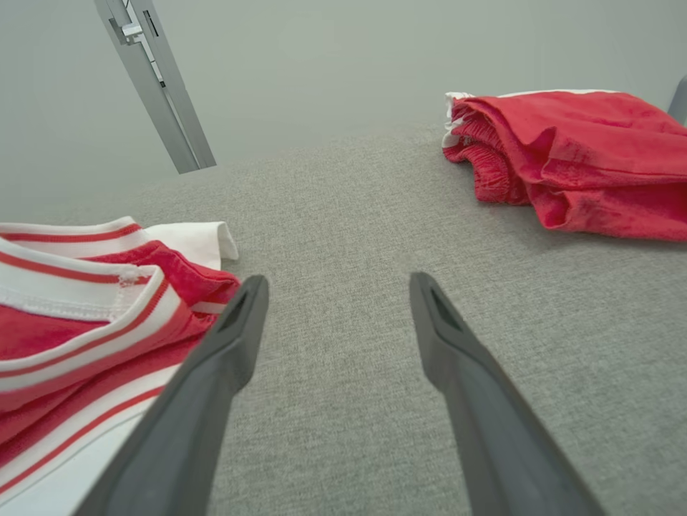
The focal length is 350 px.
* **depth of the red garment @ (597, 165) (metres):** 0.175
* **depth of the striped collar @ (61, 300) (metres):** 0.133
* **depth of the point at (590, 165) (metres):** 0.175
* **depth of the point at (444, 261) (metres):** 0.198
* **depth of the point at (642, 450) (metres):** 0.124
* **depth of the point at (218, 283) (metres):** 0.165
